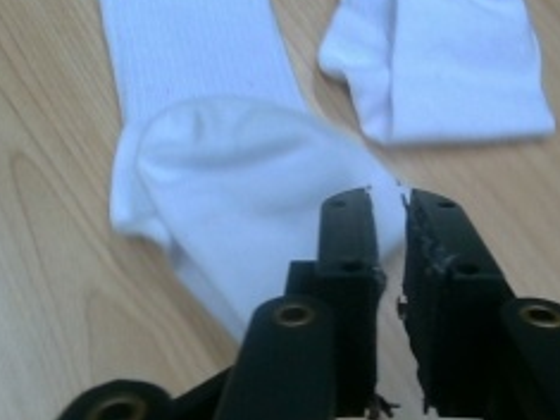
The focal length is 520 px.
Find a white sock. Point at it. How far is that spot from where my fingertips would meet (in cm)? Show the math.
Where the fingertips would meet: at (376, 242), depth ≈ 11.2 cm
White sock: at (430, 48), depth ≈ 22.7 cm
Ahead = object depth - fingertip depth = 22.7 - 11.2 = 11.5 cm
Right of the fingertips ≈ 3.3 cm
Down from the fingertips ≈ -7.8 cm
Straight-line distance = sqrt(ahead^2 + right^2 + down^2) = sqrt(11.5^2 + 3.3^2 + (-7.8)^2) = 14.3 cm
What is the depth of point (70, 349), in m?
0.162
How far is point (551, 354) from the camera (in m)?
0.063
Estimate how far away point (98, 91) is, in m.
0.199
